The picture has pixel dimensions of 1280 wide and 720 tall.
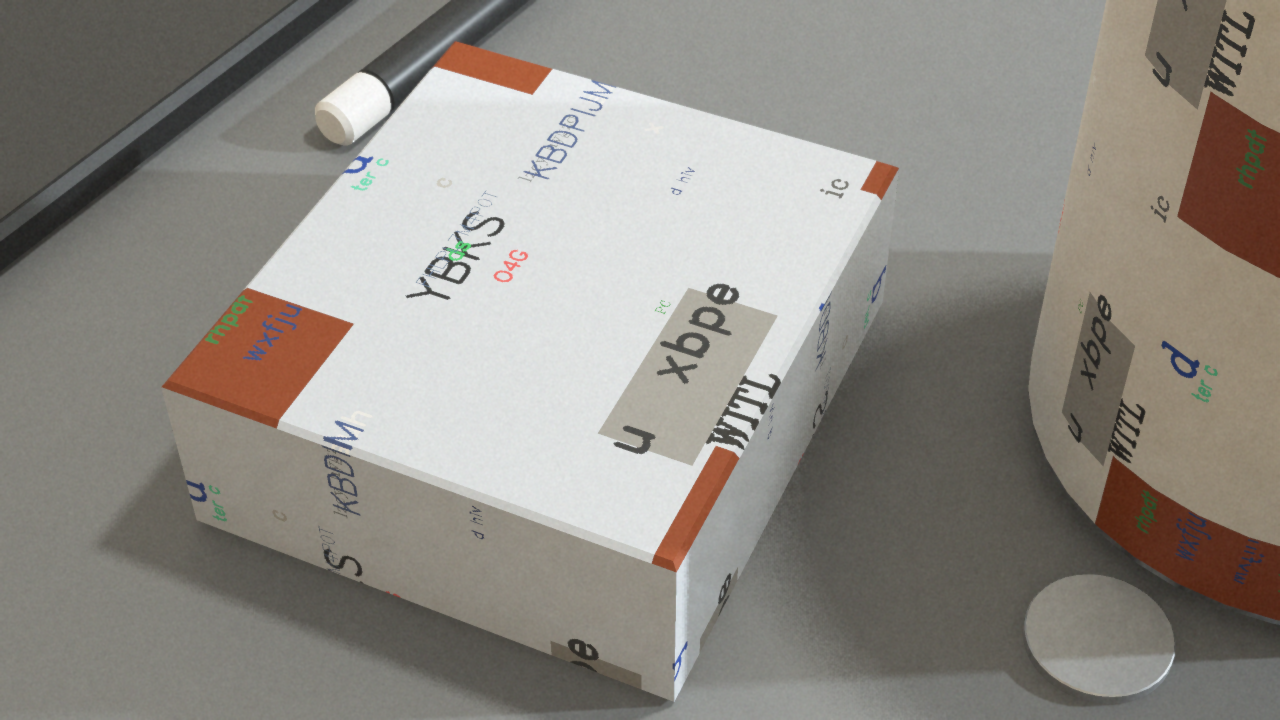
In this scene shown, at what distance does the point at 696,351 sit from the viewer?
247mm

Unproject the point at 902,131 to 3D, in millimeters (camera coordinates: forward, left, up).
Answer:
(321, -44, 38)

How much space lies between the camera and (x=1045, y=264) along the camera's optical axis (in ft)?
0.980

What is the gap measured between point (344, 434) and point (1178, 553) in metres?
0.107

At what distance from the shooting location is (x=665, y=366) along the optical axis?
24.5cm

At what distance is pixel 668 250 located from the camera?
0.260m

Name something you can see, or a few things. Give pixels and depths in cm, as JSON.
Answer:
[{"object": "box", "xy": [542, 360], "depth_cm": 24.6}]

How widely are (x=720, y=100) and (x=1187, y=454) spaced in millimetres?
119

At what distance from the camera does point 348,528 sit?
248 millimetres

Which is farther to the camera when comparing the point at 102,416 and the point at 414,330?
the point at 102,416

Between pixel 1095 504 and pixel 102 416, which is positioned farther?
pixel 102 416

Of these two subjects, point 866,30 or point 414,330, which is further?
point 866,30

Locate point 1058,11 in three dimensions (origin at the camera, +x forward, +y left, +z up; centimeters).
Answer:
(34.3, -7.4, 6.2)

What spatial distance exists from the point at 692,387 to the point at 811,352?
2.1 cm

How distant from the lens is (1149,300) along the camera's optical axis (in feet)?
0.747

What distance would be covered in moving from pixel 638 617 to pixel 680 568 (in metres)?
0.012

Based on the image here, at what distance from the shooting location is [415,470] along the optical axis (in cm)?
23.3

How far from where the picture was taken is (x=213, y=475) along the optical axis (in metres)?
0.253
